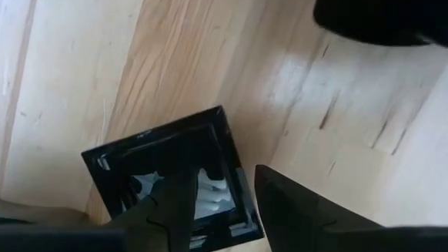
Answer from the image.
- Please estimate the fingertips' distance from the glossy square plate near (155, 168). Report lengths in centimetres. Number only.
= 3.1
